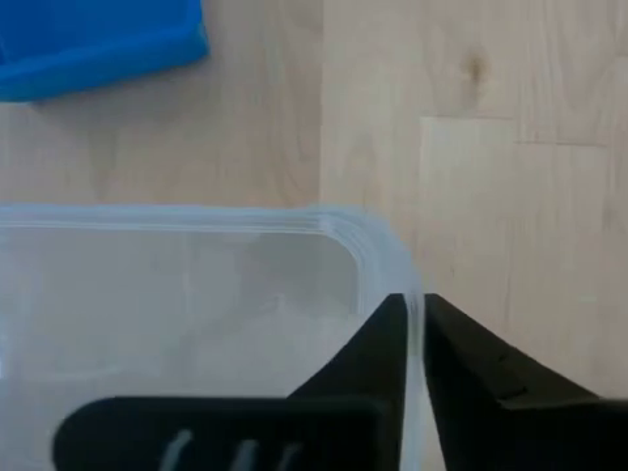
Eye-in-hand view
In gripper-forward terms, how far away is the blue basket @ column 18, row 41 from the tips (cm)? -> about 11.3 cm
How far should you strafe to line up with the blue basket @ column 18, row 41 (cm)? -> left: 16.9 cm
In the end effector frame, what up/down move lines me up with the blue basket @ column 18, row 41 (cm)? -> up: 7.2 cm
